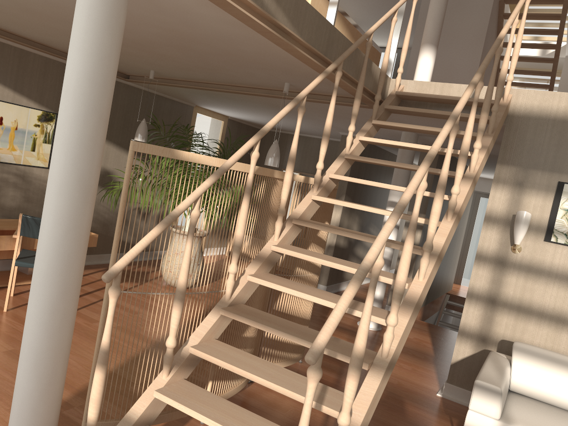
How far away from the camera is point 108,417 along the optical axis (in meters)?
2.93

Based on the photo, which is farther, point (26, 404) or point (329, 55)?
point (329, 55)

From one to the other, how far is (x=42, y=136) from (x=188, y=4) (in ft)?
11.1

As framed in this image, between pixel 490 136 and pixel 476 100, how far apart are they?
2.70 feet

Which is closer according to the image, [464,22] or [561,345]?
[561,345]

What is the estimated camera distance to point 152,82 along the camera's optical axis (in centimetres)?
592

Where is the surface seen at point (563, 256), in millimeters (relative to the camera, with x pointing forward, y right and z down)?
(3902, 2215, 345)

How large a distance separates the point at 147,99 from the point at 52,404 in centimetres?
516

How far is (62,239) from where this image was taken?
2.06m

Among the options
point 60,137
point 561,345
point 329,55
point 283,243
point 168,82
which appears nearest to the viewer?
point 60,137

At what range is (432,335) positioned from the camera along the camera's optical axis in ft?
20.4

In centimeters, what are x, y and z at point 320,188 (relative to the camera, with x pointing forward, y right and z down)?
(347, 26, -17)

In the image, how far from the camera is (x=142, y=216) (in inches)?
277

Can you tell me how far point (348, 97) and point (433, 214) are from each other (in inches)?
94.4

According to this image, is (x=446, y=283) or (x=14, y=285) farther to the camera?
(x=446, y=283)

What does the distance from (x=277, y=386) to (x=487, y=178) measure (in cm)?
963

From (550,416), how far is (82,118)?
11.0 ft

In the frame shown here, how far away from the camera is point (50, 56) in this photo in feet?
17.5

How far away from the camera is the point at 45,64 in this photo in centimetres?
533

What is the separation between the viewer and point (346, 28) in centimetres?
587

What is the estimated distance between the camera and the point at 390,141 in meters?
3.74

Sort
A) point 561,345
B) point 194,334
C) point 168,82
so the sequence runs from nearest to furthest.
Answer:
point 194,334
point 561,345
point 168,82

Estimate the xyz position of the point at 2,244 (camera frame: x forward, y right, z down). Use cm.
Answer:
(452, -259, 29)
